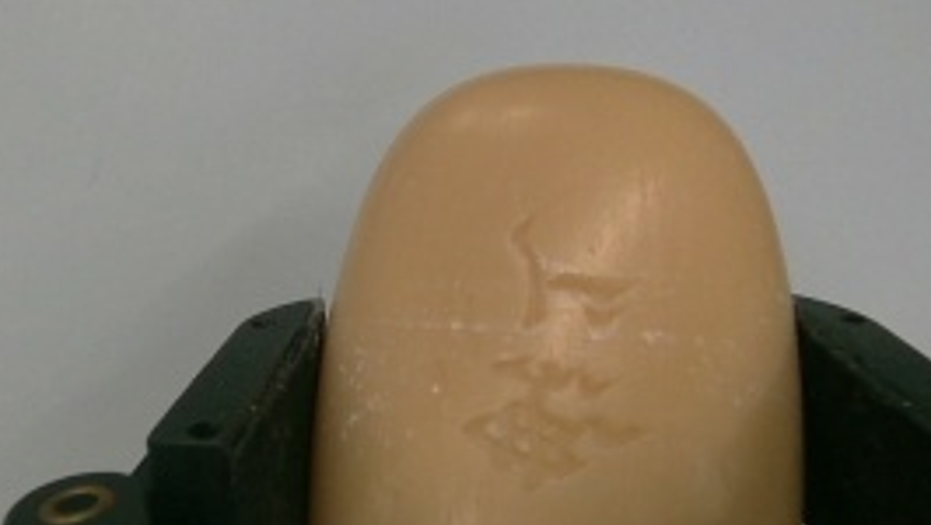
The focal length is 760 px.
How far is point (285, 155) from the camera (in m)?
0.191
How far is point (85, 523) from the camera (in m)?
0.063
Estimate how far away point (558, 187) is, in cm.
8.6
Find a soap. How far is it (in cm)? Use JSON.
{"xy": [554, 456], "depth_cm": 7.5}
